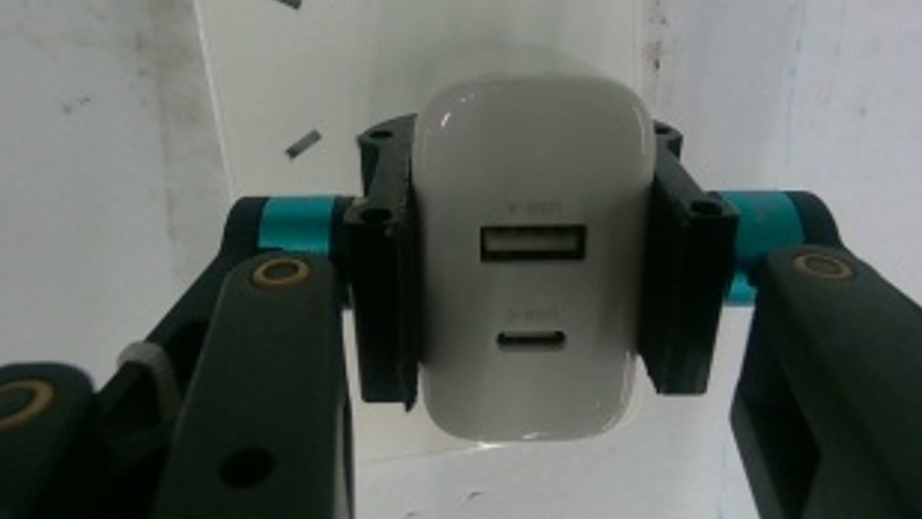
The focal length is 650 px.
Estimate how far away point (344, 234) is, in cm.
7.0
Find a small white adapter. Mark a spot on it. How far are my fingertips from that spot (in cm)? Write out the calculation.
Where the fingertips would meet: at (512, 243), depth ≈ 11.2 cm
Small white adapter: at (535, 141), depth ≈ 7.0 cm
Forward = object depth − fingertip depth = 7.0 − 11.2 = -4.2 cm
Right of the fingertips ≈ -0.1 cm
Down from the fingertips ≈ -1.3 cm
Straight-line distance = √(forward² + right² + down²) = √((-4.2)² + (-0.1)² + (-1.3)²) = 4.4 cm
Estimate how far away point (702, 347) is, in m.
0.070
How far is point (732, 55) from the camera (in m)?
0.167
